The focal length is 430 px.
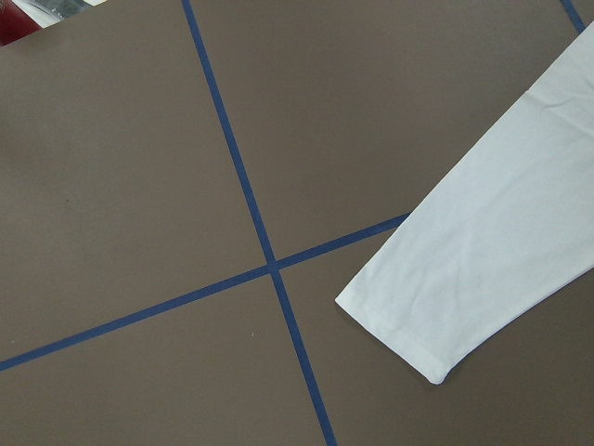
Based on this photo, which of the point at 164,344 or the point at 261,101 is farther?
the point at 261,101

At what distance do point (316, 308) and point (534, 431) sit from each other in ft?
0.758

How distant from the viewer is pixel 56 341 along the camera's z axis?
1.578 ft

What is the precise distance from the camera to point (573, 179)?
436 mm

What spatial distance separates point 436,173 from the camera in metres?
0.457

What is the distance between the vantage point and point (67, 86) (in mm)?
541

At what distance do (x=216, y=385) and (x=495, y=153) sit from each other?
0.377 m

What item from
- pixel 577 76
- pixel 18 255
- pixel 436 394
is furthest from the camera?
pixel 18 255

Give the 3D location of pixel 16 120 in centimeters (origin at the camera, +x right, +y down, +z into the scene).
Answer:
(-35.5, -13.3, 54.3)

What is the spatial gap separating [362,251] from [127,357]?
0.277 metres

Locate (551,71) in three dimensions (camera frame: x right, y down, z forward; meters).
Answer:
(0.271, -0.165, 0.459)

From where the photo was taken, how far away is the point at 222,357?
45.2 cm

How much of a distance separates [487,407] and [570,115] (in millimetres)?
308

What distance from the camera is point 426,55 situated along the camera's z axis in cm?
48.3

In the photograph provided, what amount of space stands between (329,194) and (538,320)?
0.240 m

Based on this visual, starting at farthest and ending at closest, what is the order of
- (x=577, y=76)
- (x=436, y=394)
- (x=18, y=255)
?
(x=18, y=255) > (x=577, y=76) > (x=436, y=394)

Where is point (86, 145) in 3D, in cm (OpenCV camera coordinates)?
(-25.5, -9.7, 52.2)

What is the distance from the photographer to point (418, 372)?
0.423 meters

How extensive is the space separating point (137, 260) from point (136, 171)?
10.5 centimetres

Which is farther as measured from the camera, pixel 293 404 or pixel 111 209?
pixel 111 209

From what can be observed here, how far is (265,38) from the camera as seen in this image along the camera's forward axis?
20.28 inches

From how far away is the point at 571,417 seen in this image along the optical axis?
15.63 inches
